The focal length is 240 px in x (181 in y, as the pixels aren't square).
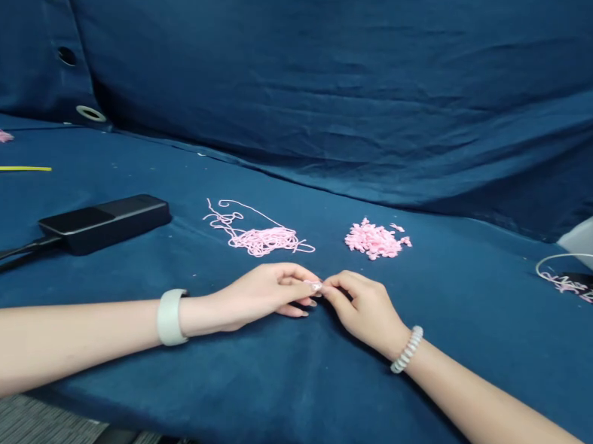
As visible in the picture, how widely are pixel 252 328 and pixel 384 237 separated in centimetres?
31.1

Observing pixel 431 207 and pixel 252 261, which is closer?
pixel 252 261

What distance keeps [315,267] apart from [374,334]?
0.15m

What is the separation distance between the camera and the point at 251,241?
0.40m

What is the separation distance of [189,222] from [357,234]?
0.31m

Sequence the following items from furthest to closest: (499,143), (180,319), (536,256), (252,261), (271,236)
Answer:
(536,256) > (499,143) > (271,236) > (252,261) > (180,319)

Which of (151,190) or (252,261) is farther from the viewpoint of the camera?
(151,190)

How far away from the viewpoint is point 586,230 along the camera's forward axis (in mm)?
535

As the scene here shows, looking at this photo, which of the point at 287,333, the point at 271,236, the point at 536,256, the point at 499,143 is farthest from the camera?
the point at 536,256

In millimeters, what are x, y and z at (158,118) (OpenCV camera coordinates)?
(-414, -417, 753)

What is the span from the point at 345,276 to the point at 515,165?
0.56 m

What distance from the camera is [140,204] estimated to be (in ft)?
1.21

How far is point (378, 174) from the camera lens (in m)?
0.65

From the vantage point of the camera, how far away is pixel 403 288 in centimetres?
36.9

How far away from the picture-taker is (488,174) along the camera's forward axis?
0.53 meters

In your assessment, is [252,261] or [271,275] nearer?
[271,275]

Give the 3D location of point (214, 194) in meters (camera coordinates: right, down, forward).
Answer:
(-0.174, -0.079, 0.535)

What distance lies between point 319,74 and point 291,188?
0.35m

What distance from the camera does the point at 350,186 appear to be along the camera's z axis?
665 millimetres

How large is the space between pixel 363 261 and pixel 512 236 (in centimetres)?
53.4

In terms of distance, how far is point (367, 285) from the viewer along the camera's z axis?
265 mm

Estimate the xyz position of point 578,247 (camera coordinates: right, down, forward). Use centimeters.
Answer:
(74.5, 9.0, 55.3)

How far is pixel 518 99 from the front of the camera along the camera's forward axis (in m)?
0.42
